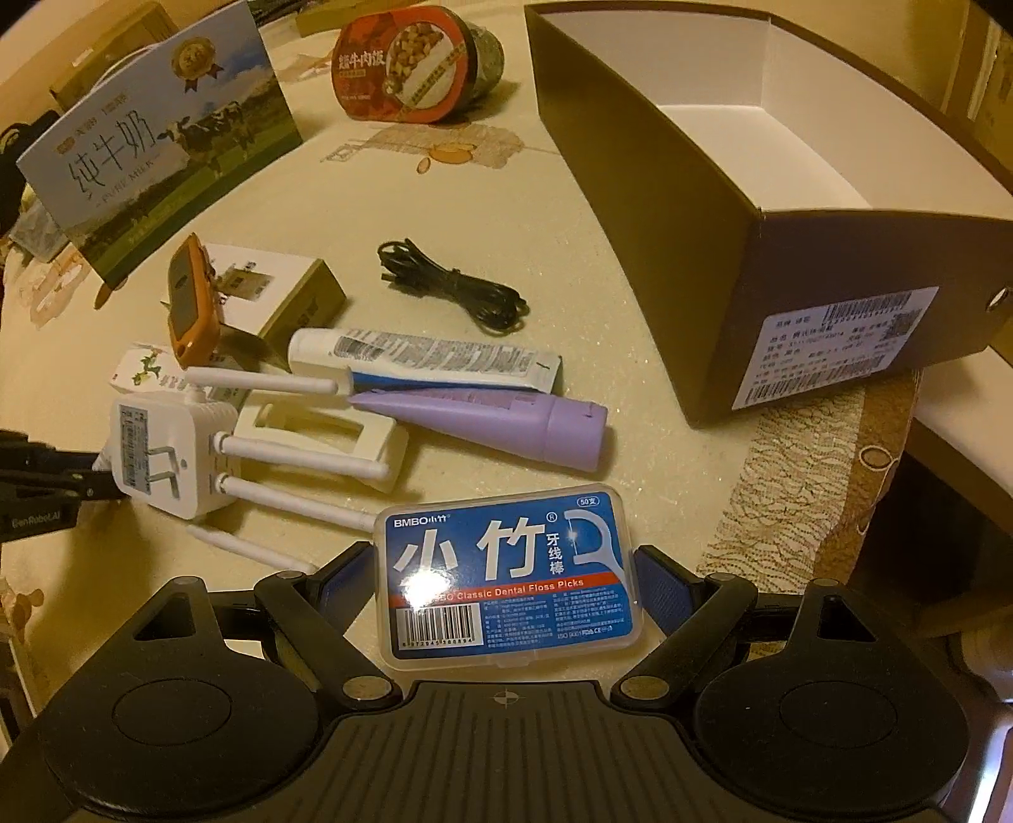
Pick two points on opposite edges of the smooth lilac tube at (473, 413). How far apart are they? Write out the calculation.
True size ≈ 10.4 cm
Endpoints: (365, 392), (602, 439)
Apparent size = sqrt((602 - 365)^2 + (439 - 392)^2) = 242 px
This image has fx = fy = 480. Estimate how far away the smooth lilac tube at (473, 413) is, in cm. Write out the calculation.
Depth = focal length * true size / apparent size = 480 * 10.4 / 242 = 20.6 cm
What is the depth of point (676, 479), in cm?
20.0
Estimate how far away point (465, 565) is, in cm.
13.0
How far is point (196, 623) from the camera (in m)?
0.064
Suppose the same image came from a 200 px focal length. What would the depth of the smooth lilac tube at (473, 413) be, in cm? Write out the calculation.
Depth = focal length * true size / apparent size = 200 * 10.4 / 242 = 8.6 cm
